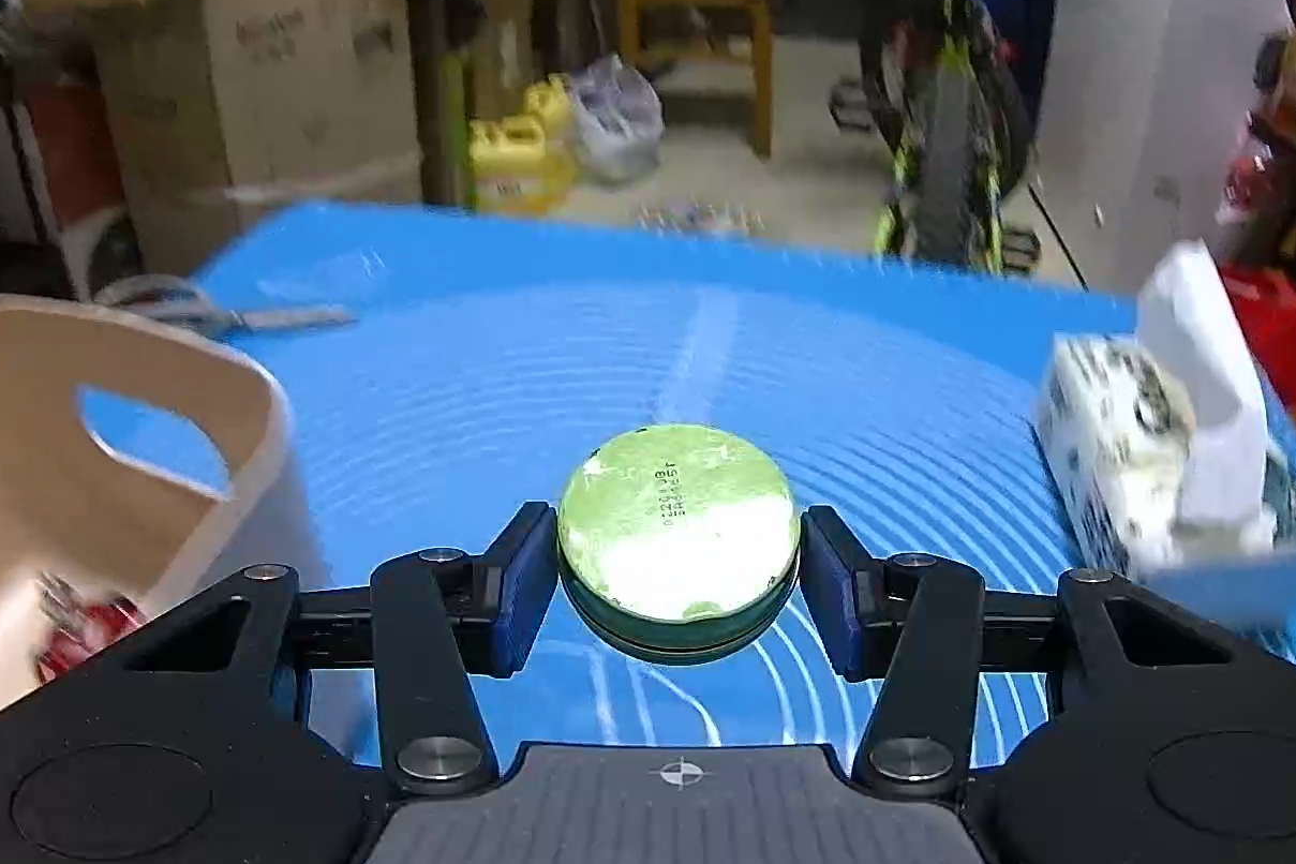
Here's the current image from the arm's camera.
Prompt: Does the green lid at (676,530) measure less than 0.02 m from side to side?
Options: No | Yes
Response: No

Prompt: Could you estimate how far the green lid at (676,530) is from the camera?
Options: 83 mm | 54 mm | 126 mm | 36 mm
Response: 126 mm

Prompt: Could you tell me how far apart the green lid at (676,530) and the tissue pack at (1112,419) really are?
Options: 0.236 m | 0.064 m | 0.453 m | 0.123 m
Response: 0.236 m

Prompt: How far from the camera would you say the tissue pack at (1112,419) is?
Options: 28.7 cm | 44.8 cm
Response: 28.7 cm

